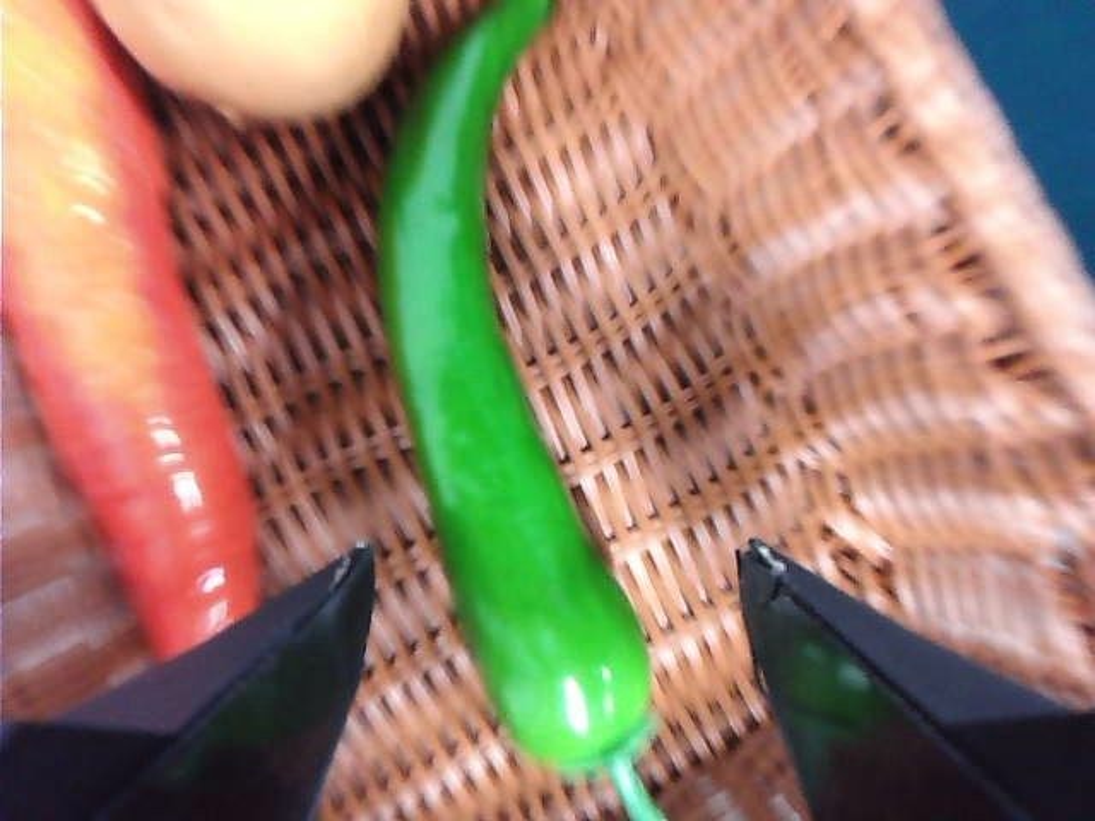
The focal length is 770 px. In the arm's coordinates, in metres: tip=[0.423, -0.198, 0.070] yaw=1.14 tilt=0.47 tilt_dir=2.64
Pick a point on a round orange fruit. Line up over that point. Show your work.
Round orange fruit: pixel (257, 43)
Spot straight below the gripper: (558, 563)
Gap right in the image ≈ -0.053 m
Gap up in the image ≈ 0.091 m
Image right, in the arm's axes = (cos(yaw), sin(yaw)) = (cos(1.14), sin(1.14)) = (0.418, 0.909)
Image up, in the arm's axes = (-sin(yaw), cos(yaw)) = (-0.909, 0.418)
Move = gap right * image right + gap up * image up = -0.053 * (0.418, 0.909) + 0.091 * (-0.909, 0.418) = (-0.105, -0.010) m
Target = tip + move = (0.423, -0.198) + (-0.105, -0.010) = (0.318, -0.208) m
Length of the move = sqrt((-0.105)^2 + (-0.010)^2) = 0.105 m
Lined up already (within 0.02 m)? 0.105 >= 0.02, so no
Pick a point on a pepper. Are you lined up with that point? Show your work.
Pepper: pixel (488, 445)
Spot straight below the gripper: (558, 563)
Gap right in the image ≈ -0.013 m
Gap up in the image ≈ 0.021 m
Image right, in the arm's axes = (cos(yaw), sin(yaw)) = (cos(1.14), sin(1.14)) = (0.418, 0.909)
Image up, in the arm's axes = (-sin(yaw), cos(yaw)) = (-0.909, 0.418)
Move = gap right * image right + gap up * image up = -0.013 * (0.418, 0.909) + 0.021 * (-0.909, 0.418) = (-0.025, -0.003) m
Target = tip + move = (0.423, -0.198) + (-0.025, -0.003) = (0.398, -0.201) m
Length of the move = sqrt((-0.025)^2 + (-0.003)^2) = 0.025 m
Lined up (within 0.02 m)? 0.025 >= 0.02, so no
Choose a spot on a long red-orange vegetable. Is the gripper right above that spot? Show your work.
Long red-orange vegetable: pixel (129, 378)
Spot straight below the gripper: (558, 563)
Gap right in the image ≈ -0.078 m
Gap up in the image ≈ 0.033 m
Image right, in the arm's axes = (cos(yaw), sin(yaw)) = (cos(1.14), sin(1.14)) = (0.418, 0.909)
Image up, in the arm's axes = (-sin(yaw), cos(yaw)) = (-0.909, 0.418)
Move = gap right * image right + gap up * image up = -0.078 * (0.418, 0.909) + 0.033 * (-0.909, 0.418) = (-0.063, -0.057) m
Target = tip + move = (0.423, -0.198) + (-0.063, -0.057) = (0.360, -0.255) m
Length of the move = sqrt((-0.063)^2 + (-0.057)^2) = 0.085 m
Lined up (within 0.02 m)? 0.085 >= 0.02, so no
